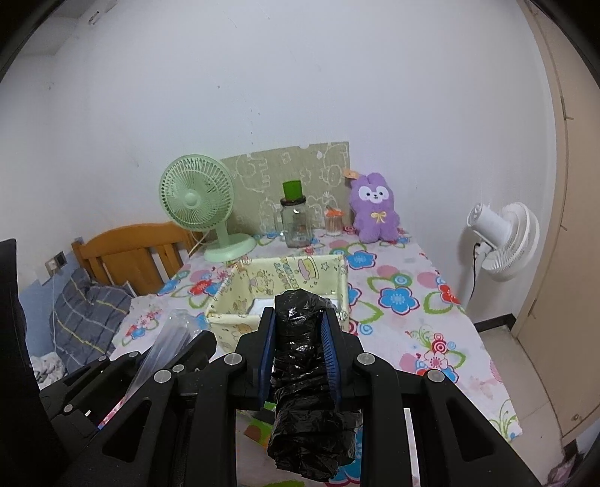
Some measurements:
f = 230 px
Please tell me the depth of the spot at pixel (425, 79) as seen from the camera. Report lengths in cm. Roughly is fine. That's 50 centimetres.
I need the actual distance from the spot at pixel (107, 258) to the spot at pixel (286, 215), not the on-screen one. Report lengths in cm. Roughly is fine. Approximately 101 centimetres.
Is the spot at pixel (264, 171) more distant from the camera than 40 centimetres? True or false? True
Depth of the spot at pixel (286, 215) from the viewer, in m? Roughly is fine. It's about 0.63 metres away.
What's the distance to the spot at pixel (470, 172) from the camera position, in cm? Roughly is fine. About 63 centimetres from the camera.
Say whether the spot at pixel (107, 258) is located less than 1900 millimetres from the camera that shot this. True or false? True
